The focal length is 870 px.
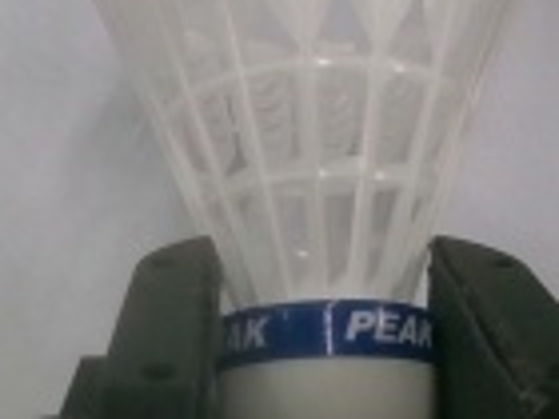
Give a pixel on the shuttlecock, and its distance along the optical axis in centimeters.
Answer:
[313,21], 7.9 centimeters

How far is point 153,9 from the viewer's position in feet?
0.273

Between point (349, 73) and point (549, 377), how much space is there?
3.2cm

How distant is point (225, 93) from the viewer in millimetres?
82

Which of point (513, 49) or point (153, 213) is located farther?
point (513, 49)

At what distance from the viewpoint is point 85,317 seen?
0.411 feet

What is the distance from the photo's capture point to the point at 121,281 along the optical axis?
13.0 cm

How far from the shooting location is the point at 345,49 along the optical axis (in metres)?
0.080

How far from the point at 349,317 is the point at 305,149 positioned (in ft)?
0.060

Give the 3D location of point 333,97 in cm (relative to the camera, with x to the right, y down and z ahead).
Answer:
(0.5, -1.0, 8.0)

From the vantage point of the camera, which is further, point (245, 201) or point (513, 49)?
point (513, 49)

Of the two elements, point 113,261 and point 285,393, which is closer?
point 285,393

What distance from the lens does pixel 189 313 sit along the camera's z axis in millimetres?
86

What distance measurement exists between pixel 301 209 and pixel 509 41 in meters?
0.118

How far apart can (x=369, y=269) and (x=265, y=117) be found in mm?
19

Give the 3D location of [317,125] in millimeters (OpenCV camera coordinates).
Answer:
(3, -8, 81)

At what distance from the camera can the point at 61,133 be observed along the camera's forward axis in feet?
0.457

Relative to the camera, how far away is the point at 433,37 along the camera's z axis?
0.276ft
